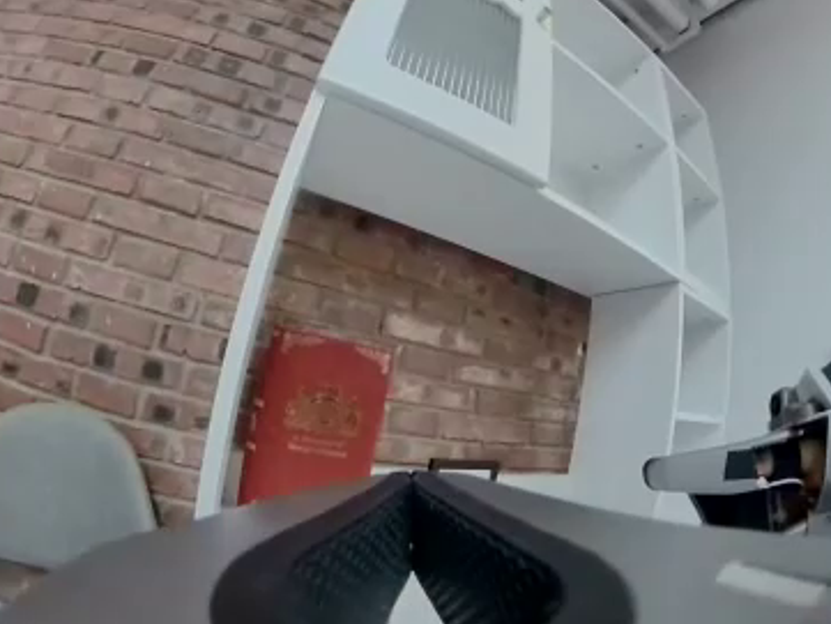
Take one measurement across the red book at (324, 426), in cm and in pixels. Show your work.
Real size: about 17.2 cm
Endpoints: (257, 414), (377, 437)
Size in pixels = sqrt((377 - 257)^2 + (437 - 414)^2) = 122 px
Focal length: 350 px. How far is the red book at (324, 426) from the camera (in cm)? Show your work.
Depth = focal length * real size / size in pixels = 350 * 17.2 / 122 = 49.3 cm
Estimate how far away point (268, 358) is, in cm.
44.7
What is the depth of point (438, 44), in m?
0.386
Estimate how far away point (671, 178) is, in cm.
64.0
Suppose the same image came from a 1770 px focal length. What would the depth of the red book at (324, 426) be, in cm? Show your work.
Depth = focal length * real size / size in pixels = 1770 * 17.2 / 122 = 249.5 cm
